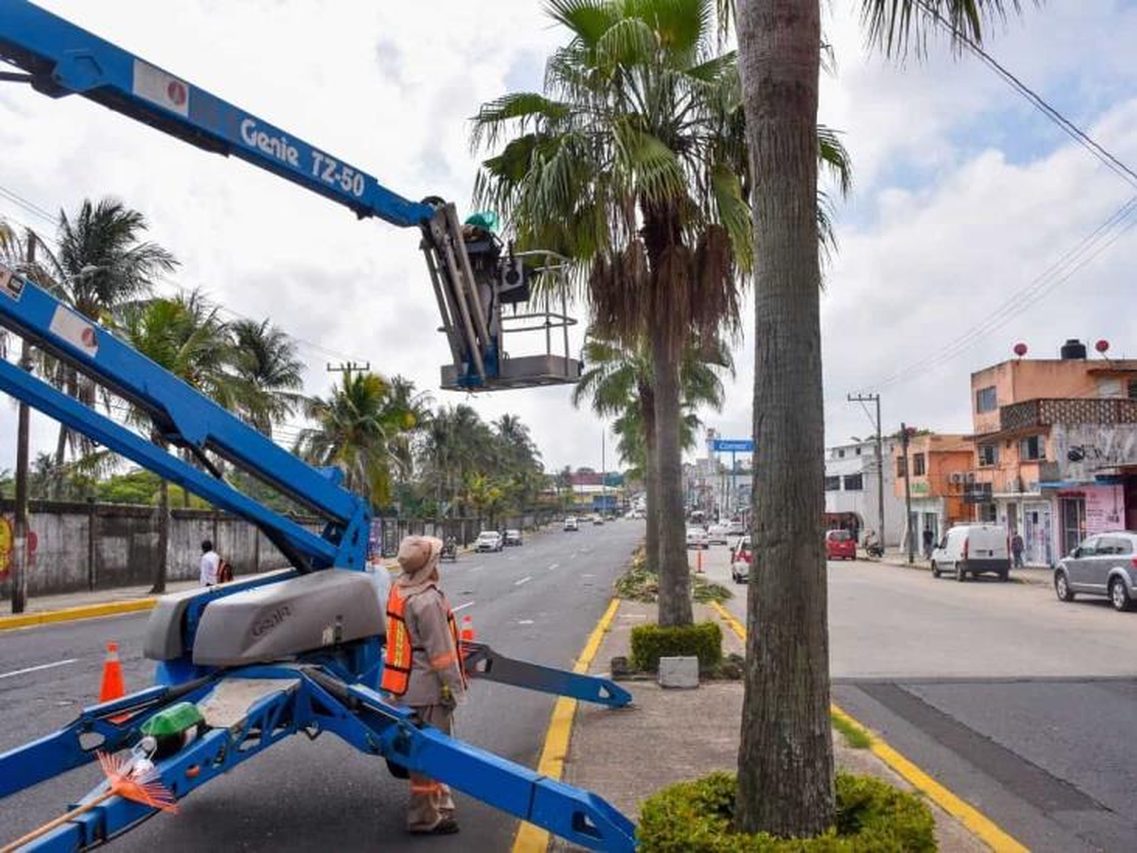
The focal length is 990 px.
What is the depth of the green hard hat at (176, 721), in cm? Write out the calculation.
Edges: (143, 735), (199, 708)
Physical size ≈ 29.0 cm
Apparent size = √((199 − 143)² + (735 − 708)²) = 62 px
Distance from the camera = focal length × physical size ÷ apparent size = 990 × 29.0 ÷ 62 = 463.1 cm
